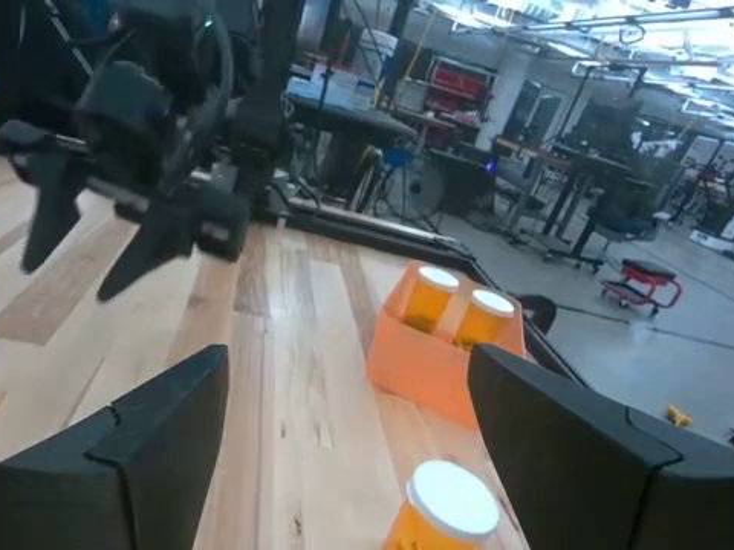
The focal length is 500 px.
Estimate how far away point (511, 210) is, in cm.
453.5
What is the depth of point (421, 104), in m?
4.249
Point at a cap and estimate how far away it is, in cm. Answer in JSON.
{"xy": [493, 303], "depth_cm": 51.0}
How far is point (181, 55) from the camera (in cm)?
32.4
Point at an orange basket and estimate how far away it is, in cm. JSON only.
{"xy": [418, 364], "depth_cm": 42.3}
